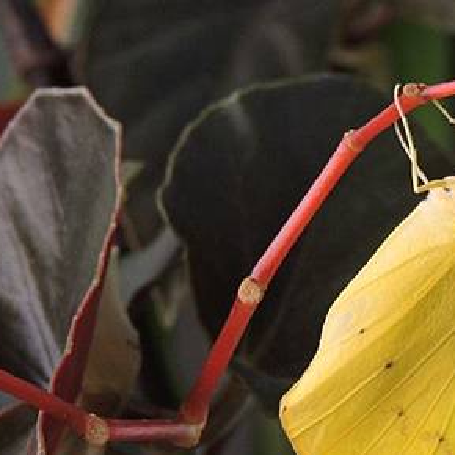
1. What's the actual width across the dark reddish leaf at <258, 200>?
Around 29mm, I'd say.
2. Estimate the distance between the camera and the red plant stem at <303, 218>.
Close to 147mm.
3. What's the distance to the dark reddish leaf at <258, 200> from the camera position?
Close to 180mm.
